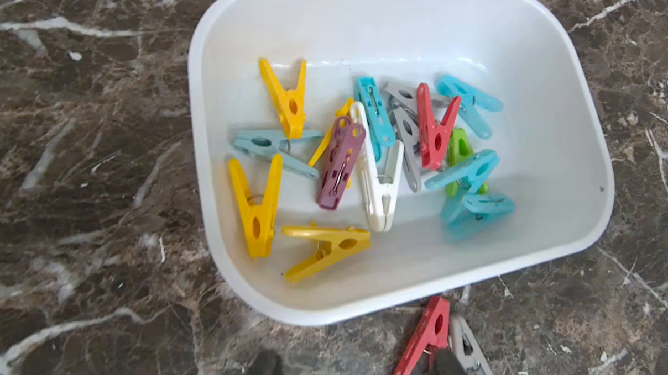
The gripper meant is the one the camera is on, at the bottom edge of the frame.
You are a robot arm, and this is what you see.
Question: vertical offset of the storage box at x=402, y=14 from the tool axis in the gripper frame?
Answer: Up 60 millimetres.

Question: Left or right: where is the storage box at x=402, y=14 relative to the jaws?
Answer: Right.

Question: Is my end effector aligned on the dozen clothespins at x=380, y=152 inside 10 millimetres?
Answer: No.

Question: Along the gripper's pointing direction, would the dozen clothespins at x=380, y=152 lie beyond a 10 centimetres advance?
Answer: Yes.

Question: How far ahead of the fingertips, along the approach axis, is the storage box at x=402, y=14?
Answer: Approx. 190 millimetres.

